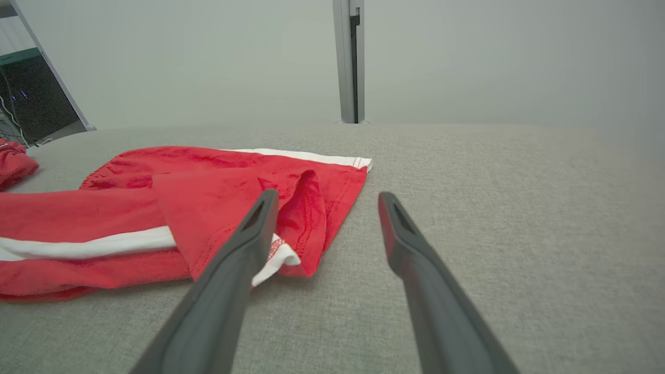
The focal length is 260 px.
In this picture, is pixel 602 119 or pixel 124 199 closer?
pixel 124 199

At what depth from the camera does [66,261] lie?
0.17 m

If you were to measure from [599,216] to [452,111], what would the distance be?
474mm

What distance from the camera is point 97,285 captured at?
0.16 metres

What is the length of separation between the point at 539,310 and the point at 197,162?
1.060 ft

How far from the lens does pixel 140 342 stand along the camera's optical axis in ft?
0.49

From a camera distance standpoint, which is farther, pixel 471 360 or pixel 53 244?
pixel 53 244

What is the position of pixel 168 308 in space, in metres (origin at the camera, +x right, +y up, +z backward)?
(-0.108, -0.083, -0.165)

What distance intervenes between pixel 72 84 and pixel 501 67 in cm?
129.6

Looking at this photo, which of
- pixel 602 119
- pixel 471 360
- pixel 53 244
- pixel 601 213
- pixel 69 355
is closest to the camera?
pixel 471 360

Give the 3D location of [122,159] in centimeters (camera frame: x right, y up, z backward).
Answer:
(-23.0, 2.7, -27.3)

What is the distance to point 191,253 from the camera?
160 millimetres

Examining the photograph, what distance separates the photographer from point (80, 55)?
754mm

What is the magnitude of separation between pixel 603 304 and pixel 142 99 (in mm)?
1073

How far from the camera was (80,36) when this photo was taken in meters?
0.71

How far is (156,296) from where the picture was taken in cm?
17.3

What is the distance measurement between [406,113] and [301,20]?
0.33 m

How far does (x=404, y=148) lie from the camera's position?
30.7 centimetres

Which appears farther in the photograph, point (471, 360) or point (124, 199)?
point (124, 199)

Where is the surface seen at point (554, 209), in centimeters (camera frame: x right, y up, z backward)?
(18.3, -2.1, -20.3)

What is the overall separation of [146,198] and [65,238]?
0.06 metres

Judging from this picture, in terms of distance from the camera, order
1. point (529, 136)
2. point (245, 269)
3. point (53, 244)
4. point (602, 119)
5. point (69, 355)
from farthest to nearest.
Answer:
point (602, 119)
point (529, 136)
point (53, 244)
point (69, 355)
point (245, 269)

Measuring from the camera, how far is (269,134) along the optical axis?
379 mm
